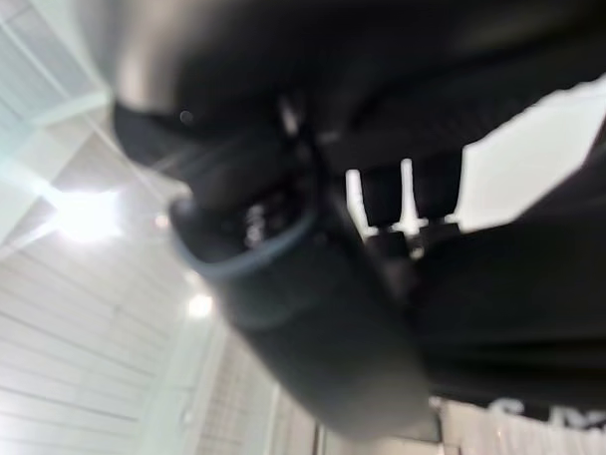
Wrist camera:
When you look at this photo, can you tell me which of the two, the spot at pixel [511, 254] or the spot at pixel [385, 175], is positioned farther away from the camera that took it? spot at pixel [385, 175]
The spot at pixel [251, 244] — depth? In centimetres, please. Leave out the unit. 6.7
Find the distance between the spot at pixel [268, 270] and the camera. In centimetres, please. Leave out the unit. 6.7
